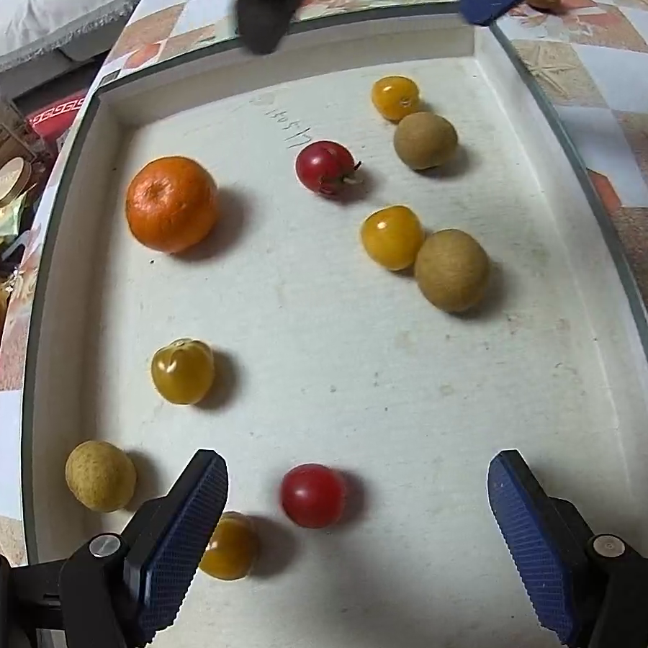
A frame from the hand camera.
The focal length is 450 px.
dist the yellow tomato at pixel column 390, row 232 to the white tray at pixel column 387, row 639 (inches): 5.3
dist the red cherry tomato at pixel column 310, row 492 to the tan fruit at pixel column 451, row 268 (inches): 3.1
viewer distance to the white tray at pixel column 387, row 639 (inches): 4.7
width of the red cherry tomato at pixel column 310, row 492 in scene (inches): 0.7
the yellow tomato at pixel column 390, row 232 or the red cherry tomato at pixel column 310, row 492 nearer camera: red cherry tomato
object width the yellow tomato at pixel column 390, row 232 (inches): 0.8
